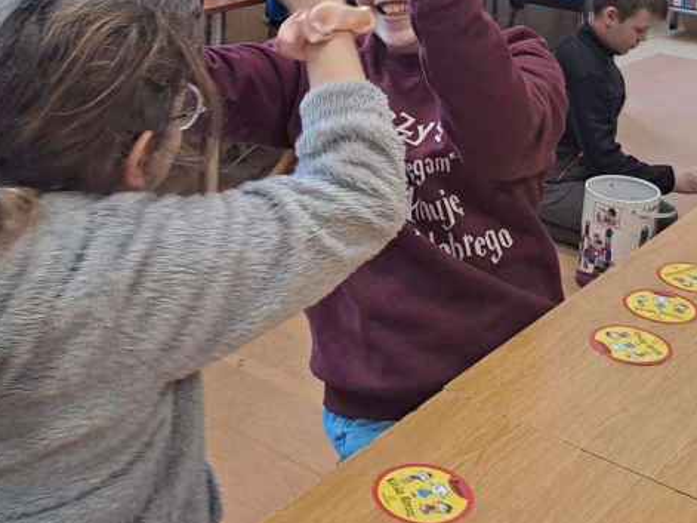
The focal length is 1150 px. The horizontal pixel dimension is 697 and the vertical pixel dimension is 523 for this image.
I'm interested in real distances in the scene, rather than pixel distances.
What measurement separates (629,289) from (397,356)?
11.4 inches

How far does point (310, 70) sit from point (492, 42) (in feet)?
0.67

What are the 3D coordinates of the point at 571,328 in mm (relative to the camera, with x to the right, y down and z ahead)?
(247, 74, 1259)

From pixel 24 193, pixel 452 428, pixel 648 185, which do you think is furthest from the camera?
pixel 648 185

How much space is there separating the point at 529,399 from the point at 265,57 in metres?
0.56

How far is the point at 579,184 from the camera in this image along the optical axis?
10.9 ft

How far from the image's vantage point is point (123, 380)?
34.1 inches

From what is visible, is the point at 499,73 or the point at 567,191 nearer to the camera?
the point at 499,73

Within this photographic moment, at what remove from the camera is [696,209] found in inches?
64.4

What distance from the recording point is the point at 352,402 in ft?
4.59

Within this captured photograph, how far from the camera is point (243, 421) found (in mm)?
2418

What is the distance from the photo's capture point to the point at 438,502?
957mm

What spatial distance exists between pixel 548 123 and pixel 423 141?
0.55ft

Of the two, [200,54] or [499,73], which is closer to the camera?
[200,54]

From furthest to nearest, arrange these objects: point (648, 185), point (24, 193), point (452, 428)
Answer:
point (648, 185) → point (452, 428) → point (24, 193)

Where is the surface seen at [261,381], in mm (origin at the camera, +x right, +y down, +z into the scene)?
(-193, 267, 2587)

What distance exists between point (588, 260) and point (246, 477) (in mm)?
1215

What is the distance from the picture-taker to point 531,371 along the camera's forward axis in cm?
117

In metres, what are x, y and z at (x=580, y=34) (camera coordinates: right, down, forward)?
(0.66, -0.65, 3.23)

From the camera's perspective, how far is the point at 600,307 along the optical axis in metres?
1.31

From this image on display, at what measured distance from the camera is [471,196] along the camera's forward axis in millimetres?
1356

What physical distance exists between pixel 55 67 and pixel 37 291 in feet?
0.54

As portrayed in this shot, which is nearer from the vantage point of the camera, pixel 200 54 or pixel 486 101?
pixel 200 54
